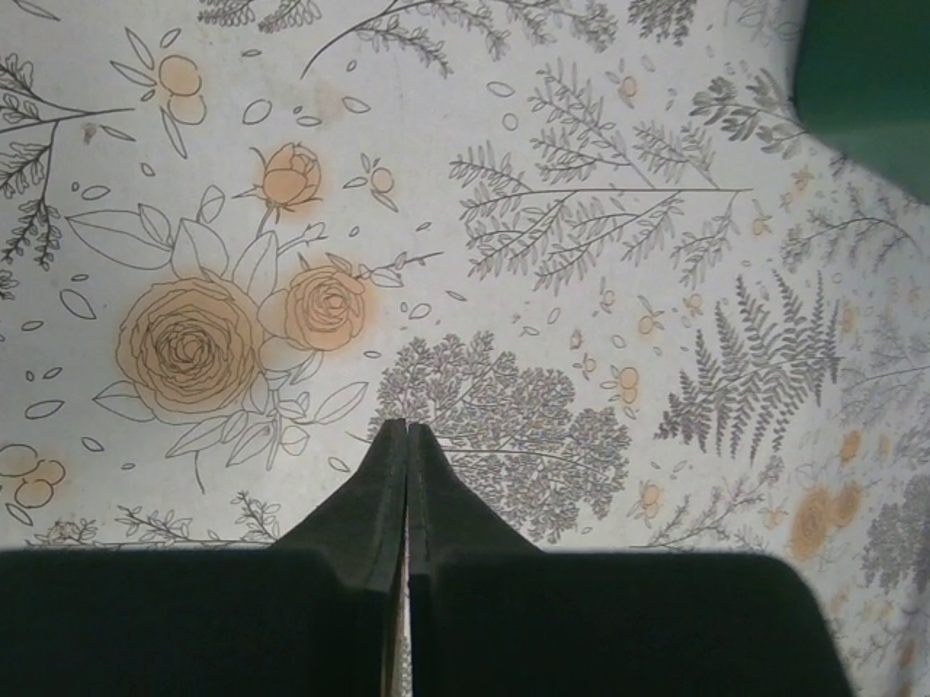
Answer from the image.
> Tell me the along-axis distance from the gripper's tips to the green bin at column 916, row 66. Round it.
17 centimetres.
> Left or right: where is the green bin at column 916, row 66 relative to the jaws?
Right.
